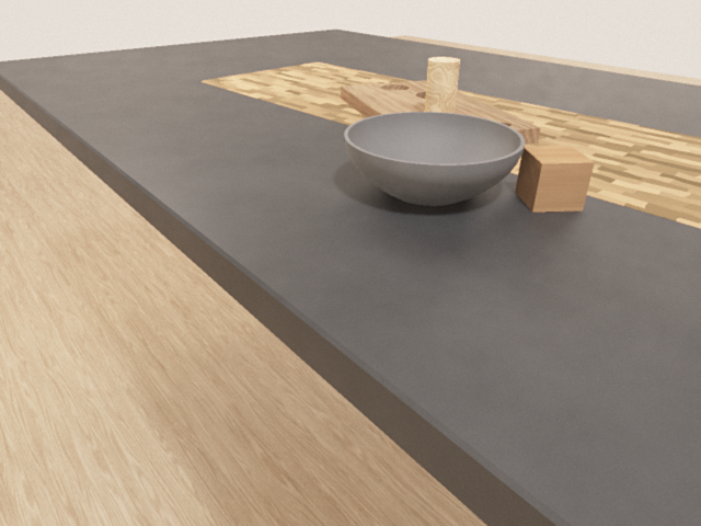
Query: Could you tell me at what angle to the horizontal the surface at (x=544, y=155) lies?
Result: 0°.
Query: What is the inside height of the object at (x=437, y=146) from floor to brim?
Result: 1.4 inches.
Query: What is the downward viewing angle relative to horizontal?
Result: 31°.
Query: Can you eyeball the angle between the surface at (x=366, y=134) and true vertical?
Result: 20°.
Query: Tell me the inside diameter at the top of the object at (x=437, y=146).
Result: 4.6 inches.
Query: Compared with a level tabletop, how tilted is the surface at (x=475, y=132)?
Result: 70°.
